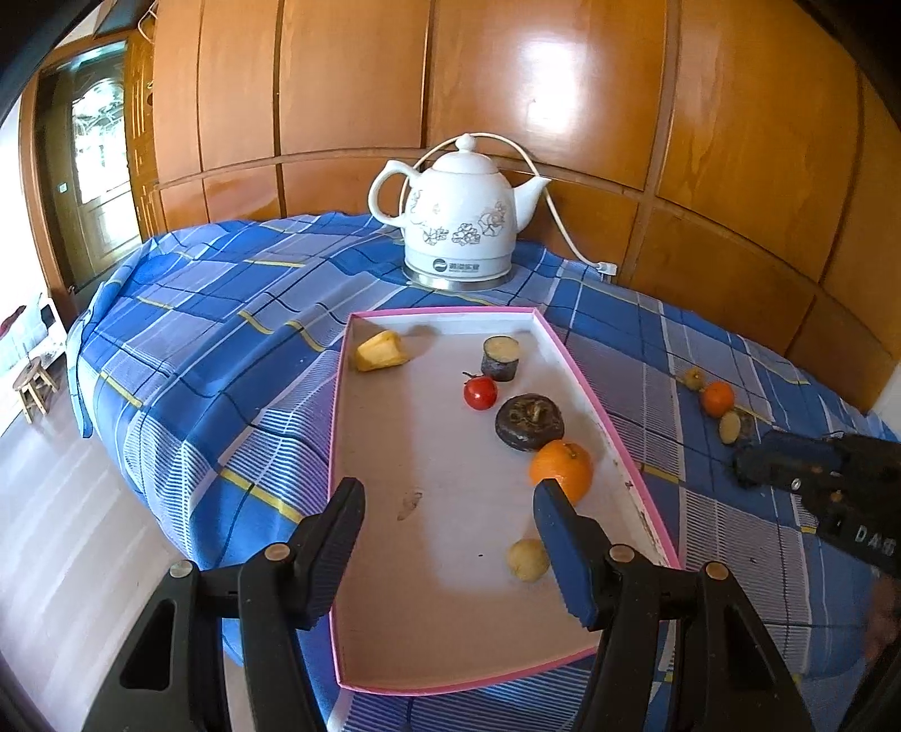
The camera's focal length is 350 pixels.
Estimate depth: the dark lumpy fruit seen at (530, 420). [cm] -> 23.1 centimetres
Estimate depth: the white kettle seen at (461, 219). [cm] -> 36.4 centimetres
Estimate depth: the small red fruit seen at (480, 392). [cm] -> 25.7 centimetres
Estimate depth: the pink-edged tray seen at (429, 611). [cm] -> 15.8 centimetres
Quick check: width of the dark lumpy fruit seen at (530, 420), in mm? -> 49 millimetres
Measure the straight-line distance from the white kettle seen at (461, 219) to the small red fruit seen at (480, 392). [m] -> 0.226 metres
